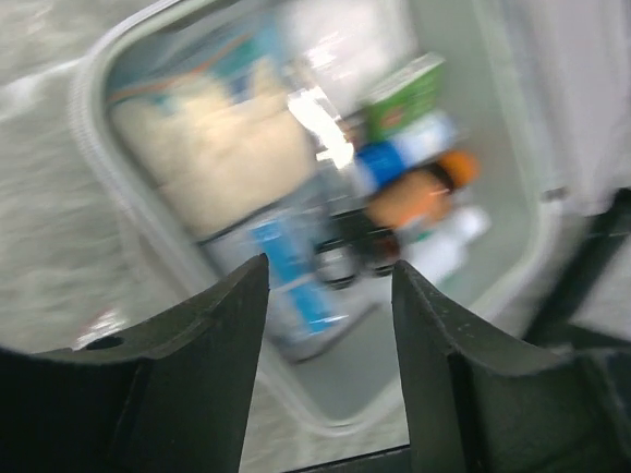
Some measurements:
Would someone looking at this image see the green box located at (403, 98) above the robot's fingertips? Yes.
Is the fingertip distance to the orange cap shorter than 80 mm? No.
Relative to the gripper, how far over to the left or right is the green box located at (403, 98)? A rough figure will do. Right: 41 mm.
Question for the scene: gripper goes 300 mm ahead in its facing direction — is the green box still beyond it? No.
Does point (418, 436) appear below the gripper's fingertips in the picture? Yes.
